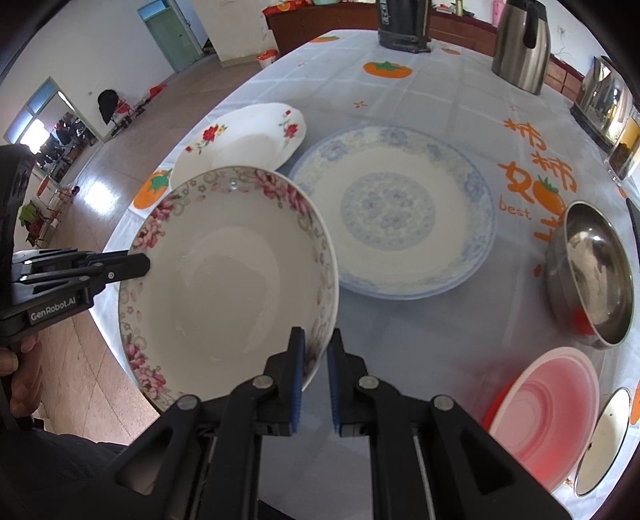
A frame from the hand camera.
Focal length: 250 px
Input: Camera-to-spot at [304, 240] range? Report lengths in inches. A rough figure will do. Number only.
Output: 6
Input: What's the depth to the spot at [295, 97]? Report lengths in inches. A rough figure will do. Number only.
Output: 12
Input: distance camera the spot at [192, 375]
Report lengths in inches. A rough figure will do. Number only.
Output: 6
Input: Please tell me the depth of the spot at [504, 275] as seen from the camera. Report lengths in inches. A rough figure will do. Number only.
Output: 6
